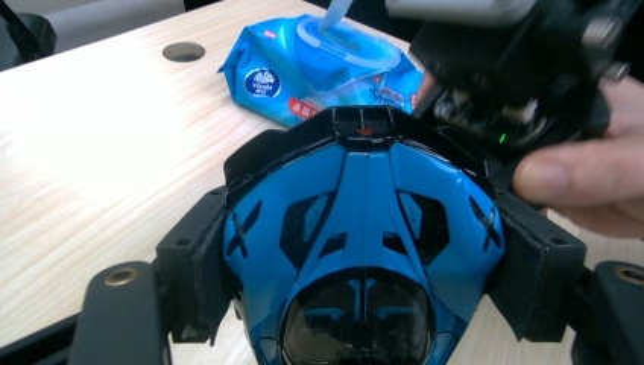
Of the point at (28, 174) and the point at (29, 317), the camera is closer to the point at (29, 317).
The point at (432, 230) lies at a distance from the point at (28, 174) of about 0.317 meters.
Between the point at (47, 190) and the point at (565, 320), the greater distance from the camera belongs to the point at (47, 190).
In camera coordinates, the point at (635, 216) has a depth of 0.136 meters.
